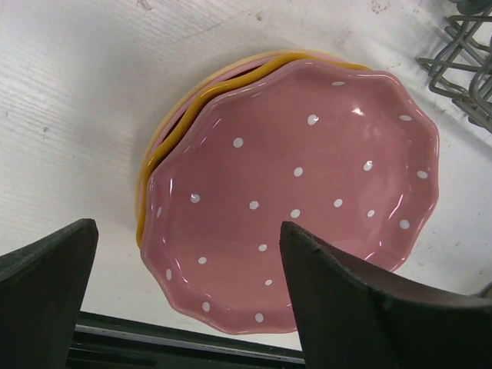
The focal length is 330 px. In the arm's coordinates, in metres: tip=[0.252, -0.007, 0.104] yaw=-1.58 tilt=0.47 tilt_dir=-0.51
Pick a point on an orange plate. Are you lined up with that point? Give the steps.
Orange plate: at (181, 127)
Spot straight below the gripper: (171, 180)
Error right in the image: about 0.007 m
Error up in the image: about 0.030 m
Image right, in the arm's axes = (cos(yaw), sin(yaw)) = (cos(-1.58), sin(-1.58)) = (-0.009, -1.000)
Image up, in the arm's axes = (-sin(yaw), cos(yaw)) = (1.000, -0.009)
Move = error right * image right + error up * image up = 0.007 * (-0.009, -1.000) + 0.030 * (1.000, -0.009) = (0.030, -0.007) m
New position = tip + move = (0.252, -0.007) + (0.030, -0.007) = (0.282, -0.014) m
Length of the move = sqrt(0.030^2 + (-0.007)^2) = 0.031 m
Lined up (within 0.02 m)? 0.031 >= 0.02, so no
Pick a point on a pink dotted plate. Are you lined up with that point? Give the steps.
Pink dotted plate: at (298, 191)
Spot straight below the gripper: (171, 180)
Error right in the image: about 0.083 m
Error up in the image: about -0.018 m
Image right, in the arm's axes = (cos(yaw), sin(yaw)) = (cos(-1.58), sin(-1.58)) = (-0.009, -1.000)
Image up, in the arm's axes = (-sin(yaw), cos(yaw)) = (1.000, -0.009)
Move = error right * image right + error up * image up = 0.083 * (-0.009, -1.000) + (-0.018) * (1.000, -0.009) = (-0.019, -0.083) m
New position = tip + move = (0.252, -0.007) + (-0.019, -0.083) = (0.233, -0.090) m
Length of the move = sqrt((-0.019)^2 + (-0.083)^2) = 0.085 m
Lined up (within 0.02 m)? 0.085 >= 0.02, so no
